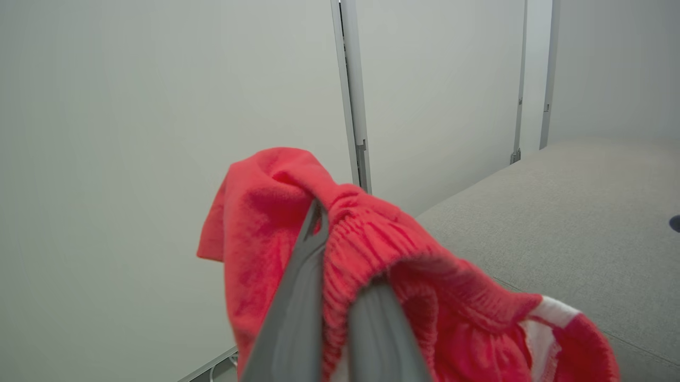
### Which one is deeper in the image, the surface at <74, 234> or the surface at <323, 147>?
surface at <323, 147>

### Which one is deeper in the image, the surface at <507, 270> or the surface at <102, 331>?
surface at <102, 331>

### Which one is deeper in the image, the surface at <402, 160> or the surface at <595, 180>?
surface at <402, 160>

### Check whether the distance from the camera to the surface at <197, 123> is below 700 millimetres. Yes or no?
Yes

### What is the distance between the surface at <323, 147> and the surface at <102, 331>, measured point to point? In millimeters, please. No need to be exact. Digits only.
619

